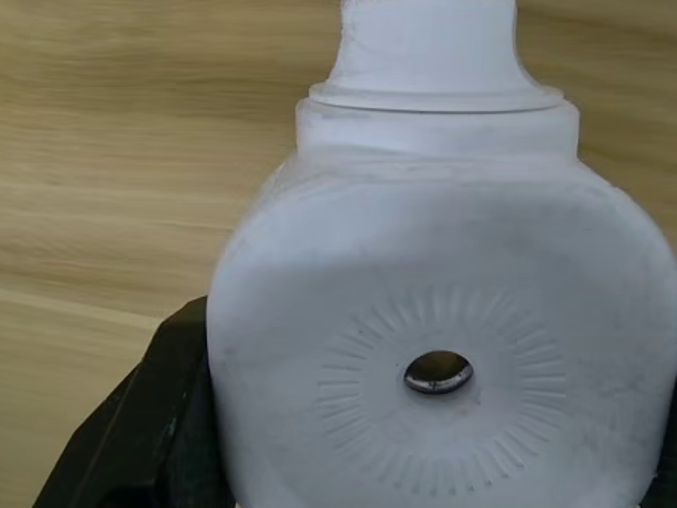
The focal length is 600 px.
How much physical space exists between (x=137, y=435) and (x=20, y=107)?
119 millimetres

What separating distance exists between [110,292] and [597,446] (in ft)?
0.433

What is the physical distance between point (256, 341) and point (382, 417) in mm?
19

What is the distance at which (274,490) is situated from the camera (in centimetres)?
7.6

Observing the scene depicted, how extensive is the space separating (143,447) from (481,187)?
4.4 cm

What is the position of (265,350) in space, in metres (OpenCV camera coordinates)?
(-0.008, 0.011, 0.070)

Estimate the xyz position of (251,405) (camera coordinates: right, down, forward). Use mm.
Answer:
(-10, 18, 73)

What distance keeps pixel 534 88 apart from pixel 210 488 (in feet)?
0.206

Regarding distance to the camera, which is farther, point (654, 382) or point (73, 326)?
point (73, 326)

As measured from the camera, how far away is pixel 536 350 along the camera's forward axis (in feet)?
0.228

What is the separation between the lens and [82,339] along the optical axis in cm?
17.1

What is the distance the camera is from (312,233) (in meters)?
0.065

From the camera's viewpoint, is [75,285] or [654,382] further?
[75,285]

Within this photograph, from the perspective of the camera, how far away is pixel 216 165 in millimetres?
148

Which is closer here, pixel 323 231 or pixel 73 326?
pixel 323 231

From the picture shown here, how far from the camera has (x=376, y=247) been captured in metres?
0.066

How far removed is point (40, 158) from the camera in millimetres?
154

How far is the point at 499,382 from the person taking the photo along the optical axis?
0.072m

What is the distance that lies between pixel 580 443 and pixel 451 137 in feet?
0.135

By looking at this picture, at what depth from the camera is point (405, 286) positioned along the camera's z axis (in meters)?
0.067

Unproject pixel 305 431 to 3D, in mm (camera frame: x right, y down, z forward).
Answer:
(-4, 22, 74)
